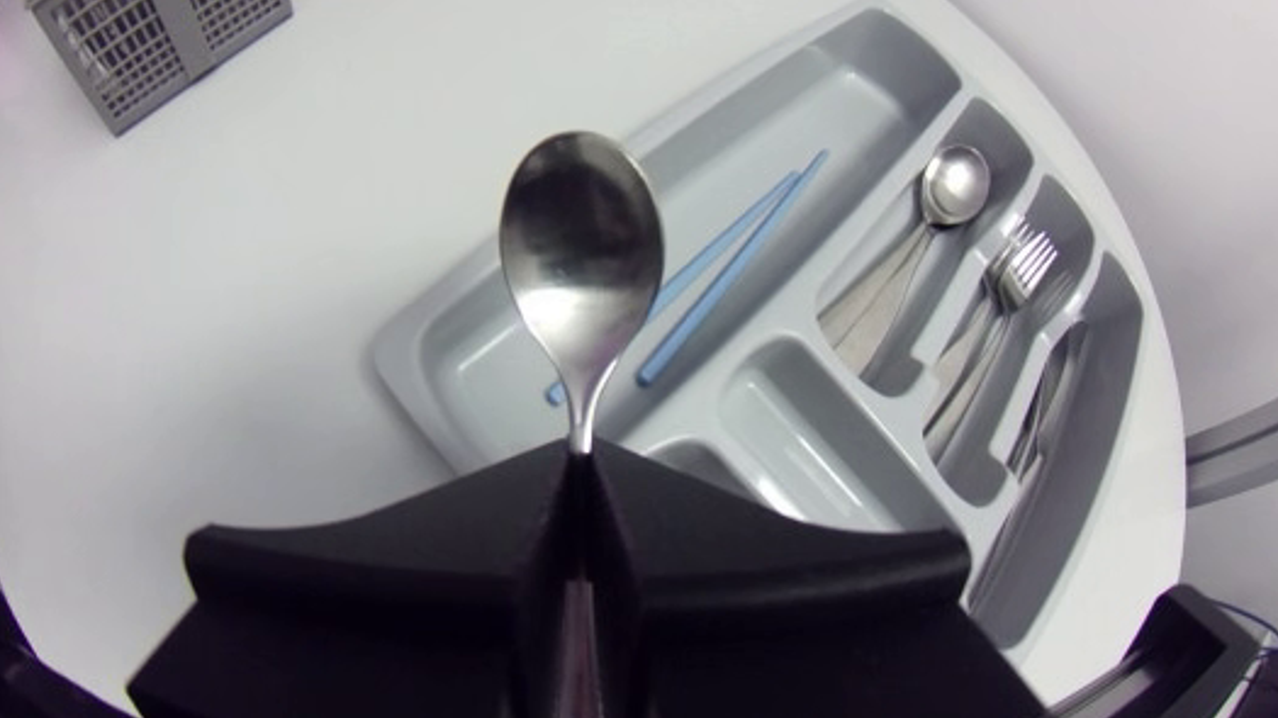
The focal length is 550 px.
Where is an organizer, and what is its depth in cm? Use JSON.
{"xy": [794, 432], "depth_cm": 20.8}
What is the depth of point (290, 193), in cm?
23.7
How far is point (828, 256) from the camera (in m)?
0.202
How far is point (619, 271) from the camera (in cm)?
9.7
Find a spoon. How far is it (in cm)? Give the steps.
Location: (578, 215)
Edge pixels: (520, 313), (662, 262)
Apparent size = sqrt((662 - 520)^2 + (313 - 262)^2) = 151 px
Physical size: about 2.7 cm
Depth = focal length * physical size / apparent size = 550 * 2.7 / 151 = 9.8 cm
